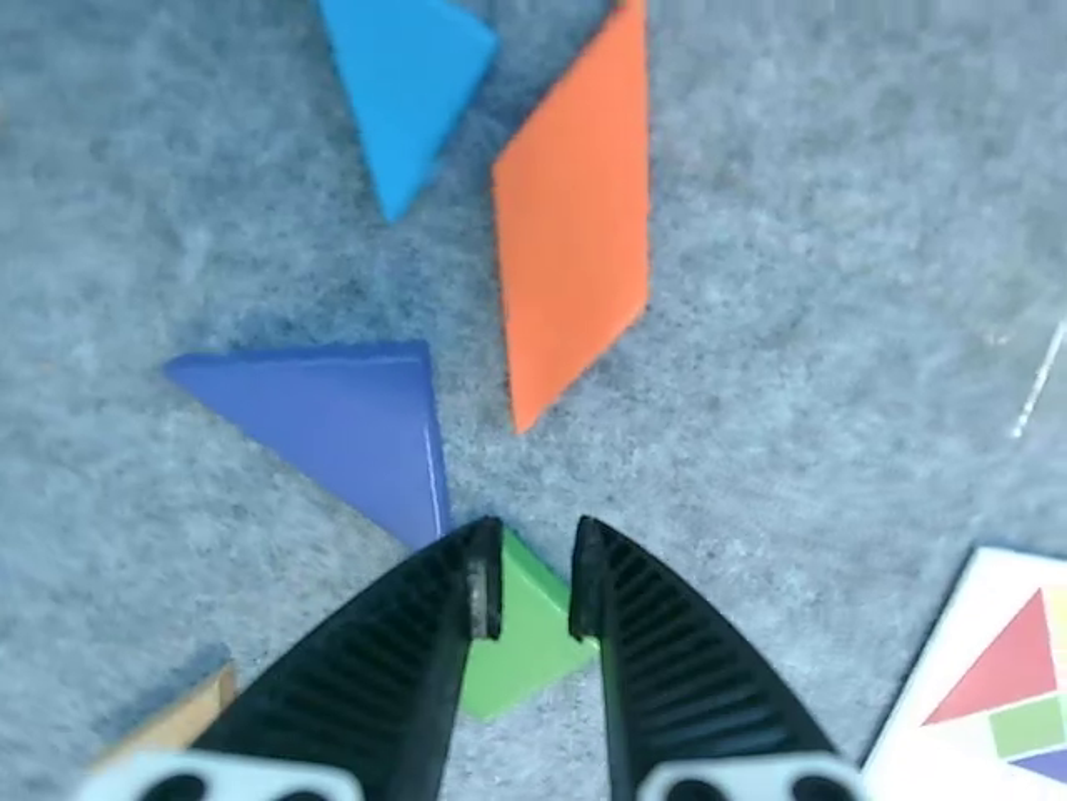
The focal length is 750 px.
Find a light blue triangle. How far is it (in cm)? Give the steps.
Pixel: (404, 75)
Endpoints: (353, 111), (489, 70)
Apparent size = sqrt((489 - 353)^2 + (111 - 70)^2) = 142 px
Actual size: about 2.2 cm
Depth = focal length * actual size / apparent size = 750 * 2.2 / 142 = 11.6 cm
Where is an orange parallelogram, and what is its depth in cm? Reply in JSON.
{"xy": [576, 219], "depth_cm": 12.5}
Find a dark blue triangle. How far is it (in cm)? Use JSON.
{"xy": [344, 424], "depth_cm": 13.9}
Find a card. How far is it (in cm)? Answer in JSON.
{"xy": [1001, 666], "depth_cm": 16.9}
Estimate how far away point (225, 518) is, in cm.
16.0
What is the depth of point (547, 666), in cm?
16.3
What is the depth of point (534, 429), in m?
0.150
